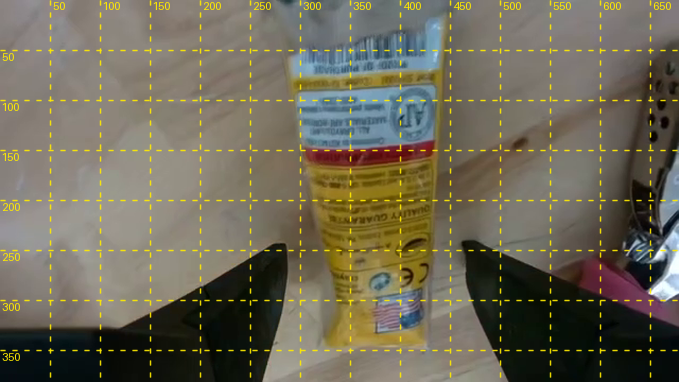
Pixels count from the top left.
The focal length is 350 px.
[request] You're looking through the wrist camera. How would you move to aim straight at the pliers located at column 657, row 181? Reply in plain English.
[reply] Move 3.0 inches to the right and 1.1 inches up to align with the pliers located at column 657, row 181.
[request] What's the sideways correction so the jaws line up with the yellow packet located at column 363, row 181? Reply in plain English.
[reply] About 0.2 inches to the left, I think.
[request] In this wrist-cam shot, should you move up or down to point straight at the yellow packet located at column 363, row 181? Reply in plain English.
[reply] Move the hand up.
